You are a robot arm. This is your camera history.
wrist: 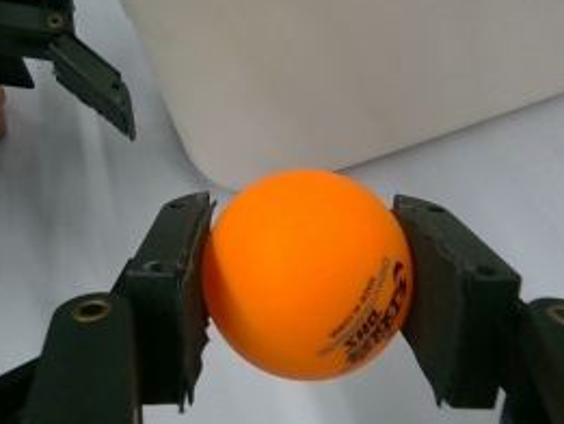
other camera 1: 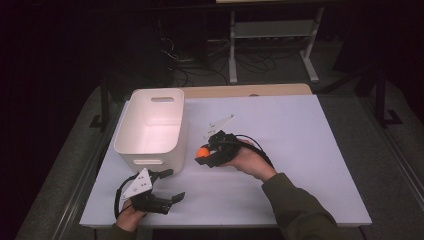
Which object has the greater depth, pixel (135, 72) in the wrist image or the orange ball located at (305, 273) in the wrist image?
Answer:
Pixel (135, 72) in the wrist image.
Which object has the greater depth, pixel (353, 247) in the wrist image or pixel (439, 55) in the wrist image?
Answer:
Pixel (439, 55) in the wrist image.
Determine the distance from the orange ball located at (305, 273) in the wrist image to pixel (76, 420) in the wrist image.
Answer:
1.3 in.
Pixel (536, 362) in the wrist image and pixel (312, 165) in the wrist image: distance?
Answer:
5.9 in.
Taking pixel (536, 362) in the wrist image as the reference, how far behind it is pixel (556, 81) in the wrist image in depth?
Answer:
6.2 in.
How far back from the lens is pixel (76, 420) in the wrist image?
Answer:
1.9 in.
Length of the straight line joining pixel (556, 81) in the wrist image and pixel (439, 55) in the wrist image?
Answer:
3.3 in.
